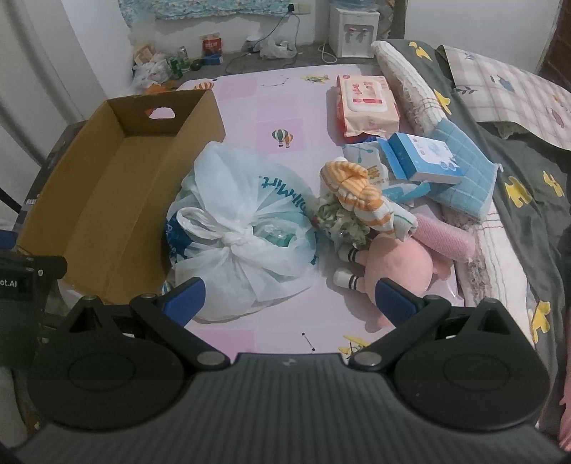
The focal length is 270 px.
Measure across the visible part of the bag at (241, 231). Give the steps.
Real size ≈ 19.5 cm
Edge pixels: (165, 232), (316, 231)
Apparent size = √((316 − 165)² + (232 − 231)²) = 151 px
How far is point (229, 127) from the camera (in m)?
0.528
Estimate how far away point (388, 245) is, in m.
0.315
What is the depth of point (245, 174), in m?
0.345
